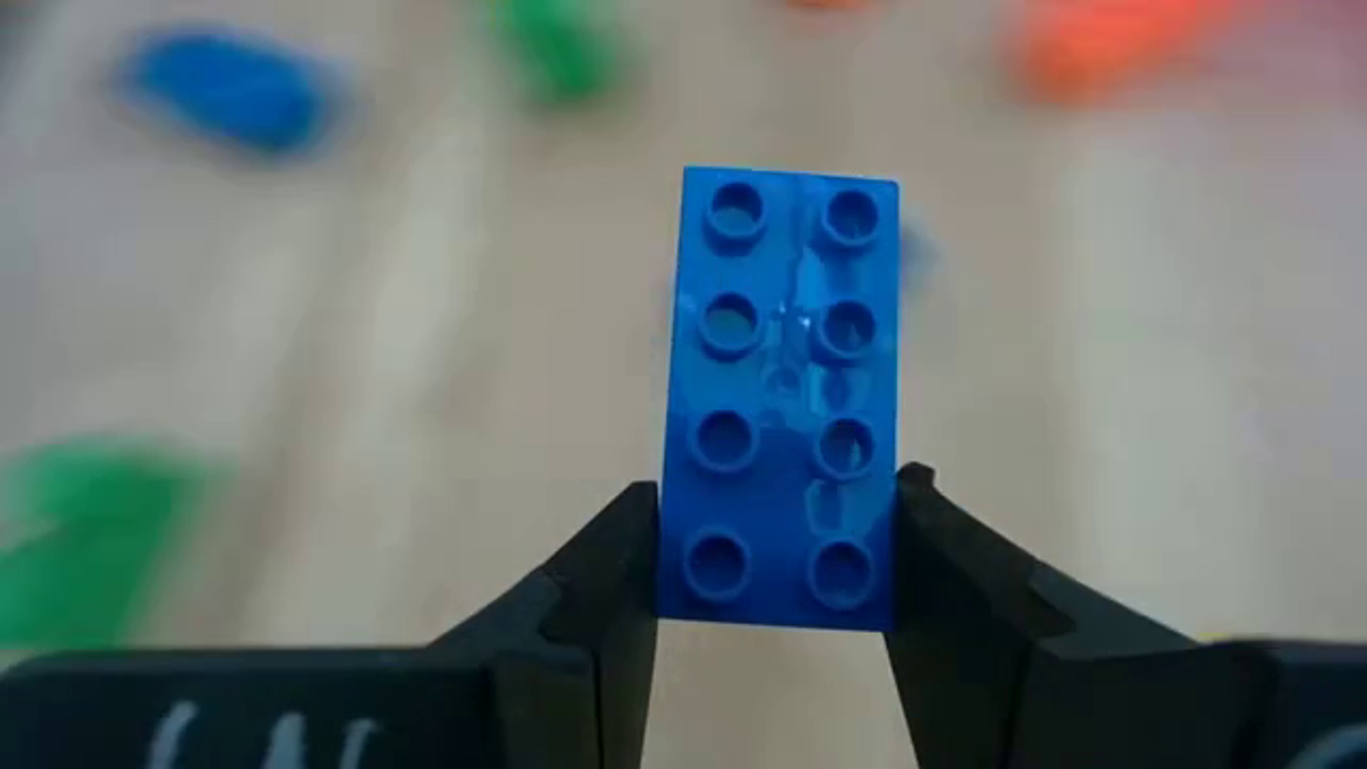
Operator: In a mirror-image copy of this photo, is the green block near column 101, row 494 to the right or left of the blue block near column 780, row 430?
Robot: right
Operator: Suppose the lens is sharp at the distance of the orange block near column 1090, row 41. Is the blue block near column 780, row 430 blurry from being in front of the focus or behind the focus?
Robot: in front of the focus
Operator: Would a left-to-right scan of this photo reach the blue block near column 780, row 430 before the green block near column 101, row 494?
Robot: no
Operator: Treated as a south-up map, would the orange block near column 1090, row 41 lie to the north of the blue block near column 780, row 430?
Robot: no
Operator: A puck slides from the orange block near column 1090, row 41 horizontally toward the right border of the image. Will it go over the image's central vertical line?
Robot: no
Operator: Should a rope on the orange block near column 1090, row 41 be pulled leftwards to centre it in the frame?
Robot: yes
